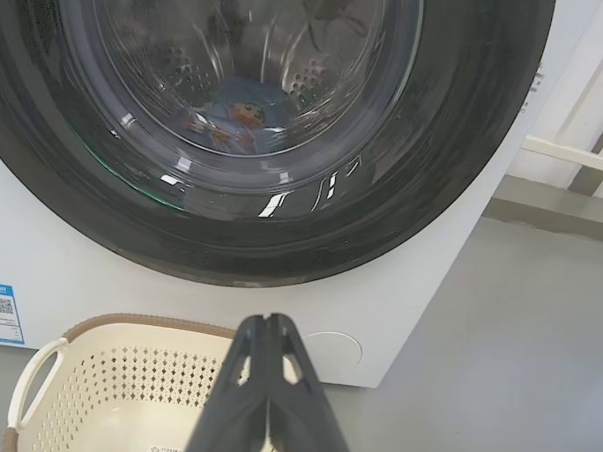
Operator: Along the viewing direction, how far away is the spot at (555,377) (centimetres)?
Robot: I'd estimate 74.8 centimetres.
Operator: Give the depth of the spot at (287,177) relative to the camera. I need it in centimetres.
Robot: The depth is 40.9 centimetres.
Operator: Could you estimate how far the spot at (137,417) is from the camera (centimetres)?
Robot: I'd say 49.6 centimetres.
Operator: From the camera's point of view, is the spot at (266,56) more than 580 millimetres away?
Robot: no
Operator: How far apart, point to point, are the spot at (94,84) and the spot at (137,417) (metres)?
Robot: ~0.378 metres
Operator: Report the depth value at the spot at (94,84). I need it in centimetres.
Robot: Somewhere near 36.7 centimetres.
